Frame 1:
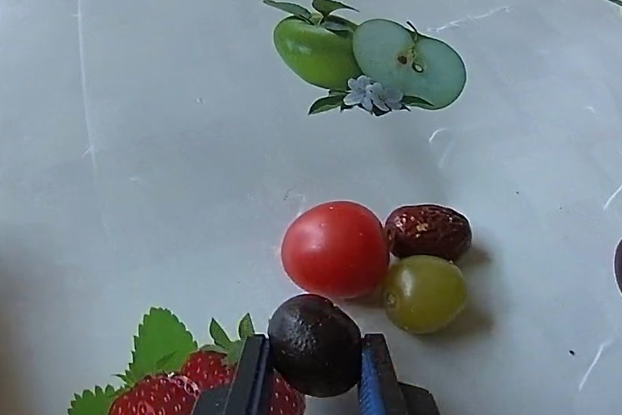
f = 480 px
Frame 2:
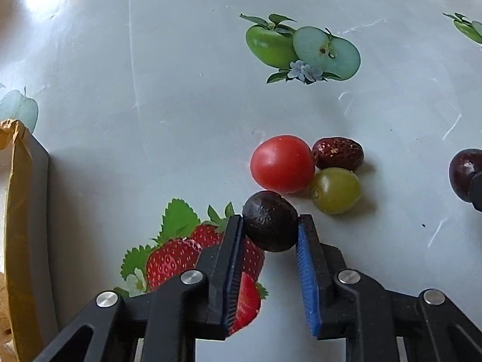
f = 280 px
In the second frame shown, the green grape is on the right.
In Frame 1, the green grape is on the right.
